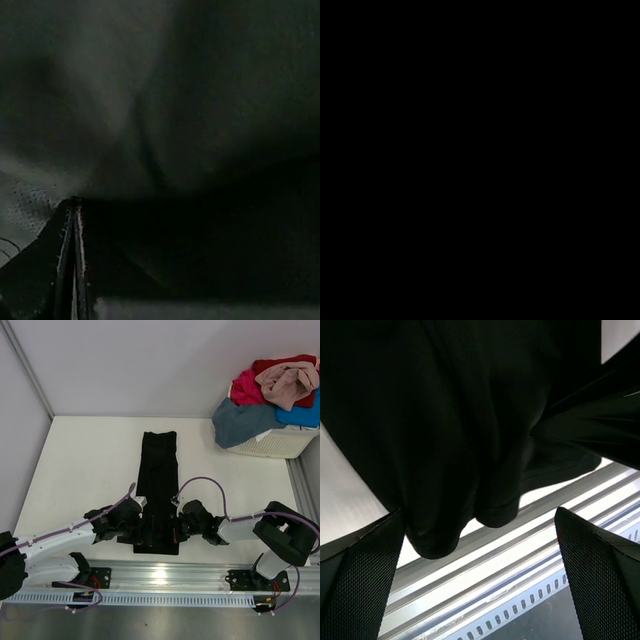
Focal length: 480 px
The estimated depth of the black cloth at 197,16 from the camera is 11 cm.
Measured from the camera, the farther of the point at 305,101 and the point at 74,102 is the point at 74,102.
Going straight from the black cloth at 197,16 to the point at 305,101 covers 3 cm.
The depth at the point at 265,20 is 10 cm.
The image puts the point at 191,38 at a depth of 11 cm.
